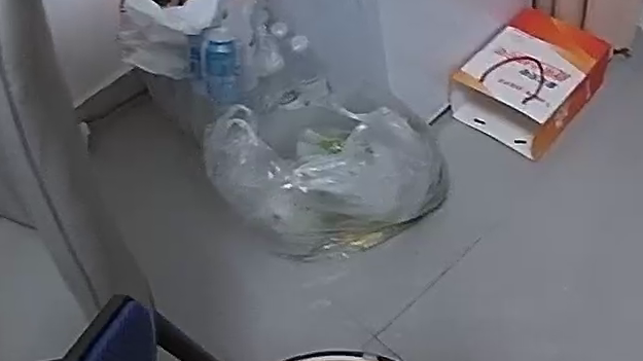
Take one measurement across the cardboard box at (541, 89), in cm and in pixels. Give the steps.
True span ~ 22.1 cm
Opposite edges: (487, 43), (573, 117)
Apparent span = sqrt((573 - 487)**2 + (117 - 43)**2) = 113 px
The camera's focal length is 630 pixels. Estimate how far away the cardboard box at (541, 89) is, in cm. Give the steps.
Distance = focal length * true span / apparent span = 630 * 22.1 / 113 = 123.2 cm
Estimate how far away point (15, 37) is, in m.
0.338
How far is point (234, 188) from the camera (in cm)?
96.6
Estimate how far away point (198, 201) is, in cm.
116.5
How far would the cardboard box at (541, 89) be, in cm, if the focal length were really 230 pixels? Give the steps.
Distance = focal length * true span / apparent span = 230 * 22.1 / 113 = 45.0 cm
